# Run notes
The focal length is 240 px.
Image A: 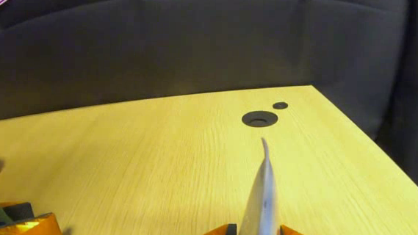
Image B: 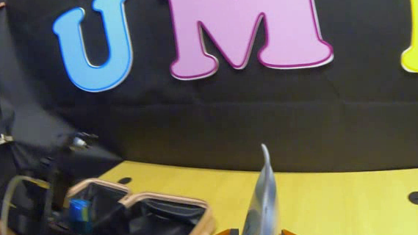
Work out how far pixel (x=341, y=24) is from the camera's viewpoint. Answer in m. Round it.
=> 0.39
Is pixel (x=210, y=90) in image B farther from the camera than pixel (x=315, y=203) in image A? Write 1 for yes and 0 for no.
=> 1
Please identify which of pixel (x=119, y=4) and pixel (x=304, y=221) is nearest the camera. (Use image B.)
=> pixel (x=304, y=221)
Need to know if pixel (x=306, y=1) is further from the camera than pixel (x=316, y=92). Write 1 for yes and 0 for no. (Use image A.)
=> 0
